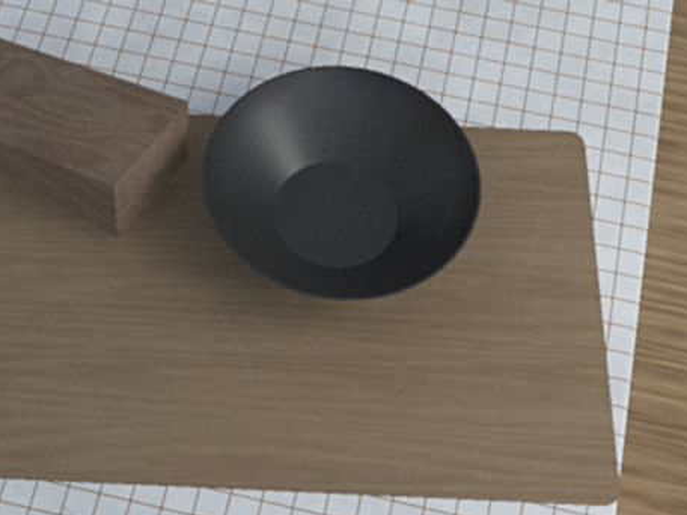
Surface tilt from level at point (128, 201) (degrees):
90
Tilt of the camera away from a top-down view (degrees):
30
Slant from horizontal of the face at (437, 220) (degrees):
42
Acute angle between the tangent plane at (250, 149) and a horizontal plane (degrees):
42
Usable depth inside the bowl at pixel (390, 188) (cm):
4.0
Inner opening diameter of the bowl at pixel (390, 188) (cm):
15.8
